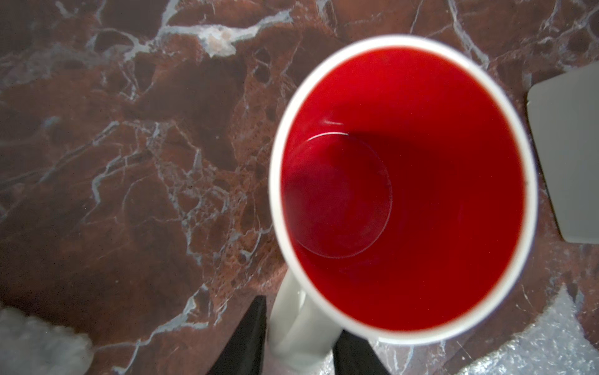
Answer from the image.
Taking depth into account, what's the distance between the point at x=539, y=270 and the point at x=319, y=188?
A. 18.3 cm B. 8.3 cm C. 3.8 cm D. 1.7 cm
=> A
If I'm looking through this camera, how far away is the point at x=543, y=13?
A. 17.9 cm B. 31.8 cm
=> A
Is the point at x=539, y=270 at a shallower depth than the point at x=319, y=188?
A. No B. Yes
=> A
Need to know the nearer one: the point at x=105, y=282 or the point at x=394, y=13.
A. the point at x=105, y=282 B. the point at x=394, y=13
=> A
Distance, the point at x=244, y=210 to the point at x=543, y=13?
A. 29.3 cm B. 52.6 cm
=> A
